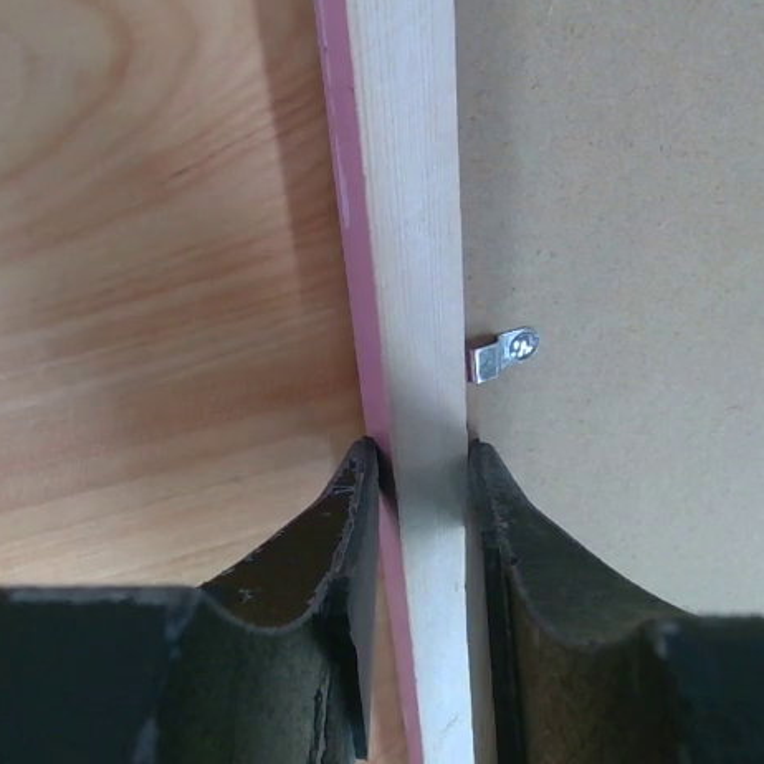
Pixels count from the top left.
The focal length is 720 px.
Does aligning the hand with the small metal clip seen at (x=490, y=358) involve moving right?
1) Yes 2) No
1
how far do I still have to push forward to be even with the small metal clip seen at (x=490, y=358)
0.015 m
